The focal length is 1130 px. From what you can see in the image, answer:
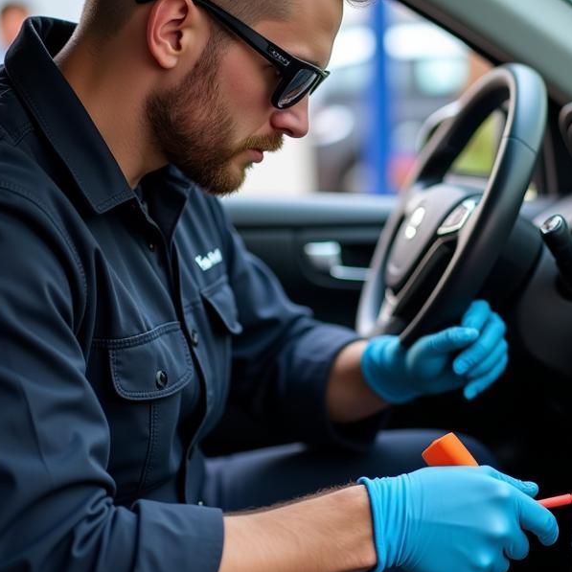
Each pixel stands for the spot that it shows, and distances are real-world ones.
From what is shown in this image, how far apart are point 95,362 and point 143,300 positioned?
0.40 ft

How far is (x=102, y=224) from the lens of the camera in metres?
1.32

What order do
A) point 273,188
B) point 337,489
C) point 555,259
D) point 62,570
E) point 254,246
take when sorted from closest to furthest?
point 62,570
point 337,489
point 555,259
point 254,246
point 273,188

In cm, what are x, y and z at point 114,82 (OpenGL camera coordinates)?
(-20, 23, -132)

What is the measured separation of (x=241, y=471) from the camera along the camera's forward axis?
1.84 m

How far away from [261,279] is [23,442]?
91cm

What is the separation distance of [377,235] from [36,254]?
1419 millimetres

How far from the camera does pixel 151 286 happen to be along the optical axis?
1.39 metres

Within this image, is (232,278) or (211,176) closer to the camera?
(211,176)

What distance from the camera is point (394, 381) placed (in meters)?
1.70

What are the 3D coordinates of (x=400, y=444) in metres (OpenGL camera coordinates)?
(0.19, -0.26, -1.83)

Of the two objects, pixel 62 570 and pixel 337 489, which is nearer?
pixel 62 570

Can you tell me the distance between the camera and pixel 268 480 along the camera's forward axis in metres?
1.80

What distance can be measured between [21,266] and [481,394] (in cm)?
112

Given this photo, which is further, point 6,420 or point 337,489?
point 337,489

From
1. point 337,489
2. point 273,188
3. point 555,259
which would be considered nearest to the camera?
point 337,489

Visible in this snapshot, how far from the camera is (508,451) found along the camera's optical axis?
198cm

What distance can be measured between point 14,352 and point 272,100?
0.47m

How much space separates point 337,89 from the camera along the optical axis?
7680 mm

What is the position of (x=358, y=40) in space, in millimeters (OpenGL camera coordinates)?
(469, 1580, -7259)

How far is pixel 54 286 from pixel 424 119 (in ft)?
21.6

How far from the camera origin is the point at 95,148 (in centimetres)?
127

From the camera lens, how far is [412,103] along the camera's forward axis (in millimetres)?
7504
